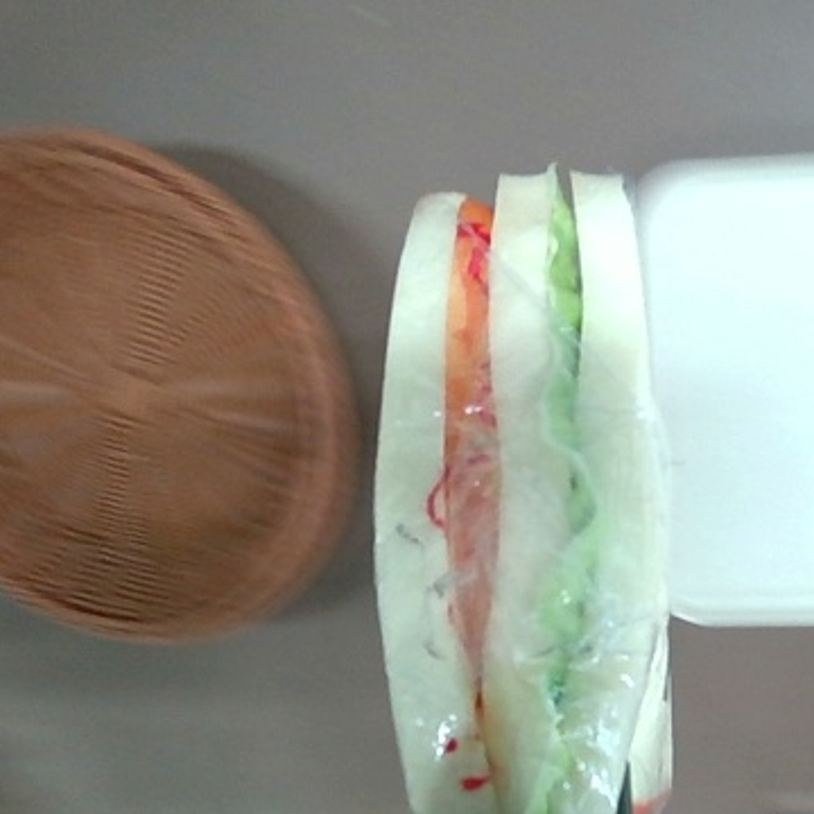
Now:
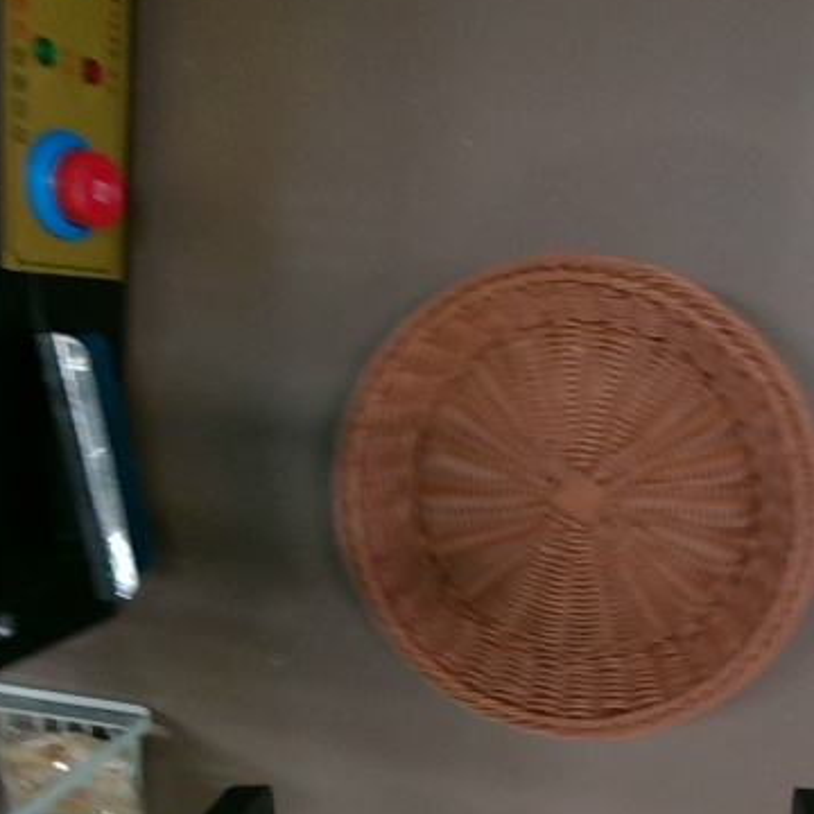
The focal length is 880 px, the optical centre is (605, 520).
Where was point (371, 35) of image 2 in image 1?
out of view
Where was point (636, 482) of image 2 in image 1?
[185, 369]
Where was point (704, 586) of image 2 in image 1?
[282, 464]
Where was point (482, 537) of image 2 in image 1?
[63, 456]
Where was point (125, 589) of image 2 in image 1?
out of view
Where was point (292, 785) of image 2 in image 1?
[1, 738]
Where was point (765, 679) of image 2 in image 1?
hidden
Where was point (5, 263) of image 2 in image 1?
out of view
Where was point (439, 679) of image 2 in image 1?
[44, 606]
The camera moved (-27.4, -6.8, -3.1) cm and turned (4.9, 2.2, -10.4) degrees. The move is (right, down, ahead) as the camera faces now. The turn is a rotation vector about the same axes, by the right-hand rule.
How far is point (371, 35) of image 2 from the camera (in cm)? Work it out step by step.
In image 1: out of view, so can't triangulate
Estimated depth ≈ 51.6 cm
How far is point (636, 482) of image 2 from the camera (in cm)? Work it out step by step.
In image 1: (185, 369)
Lens distortion: small
Corrected for the turn = (185, 369) rotated by (-4.9, -2.2, 10.4) degrees = (177, 367)
Shift in x = 177 − 636 = -459 px
Pixels from centre = 177 − 605 = -428 px
Depth = (focal length × move right − pixels from centre × move ahead) / shift = (880 × (-27.4) − (-428) × (-3.1)) / (-459) = (-24112 − 1326.8) / (-459) = -25438.8 / (-459) = 55.4 cm
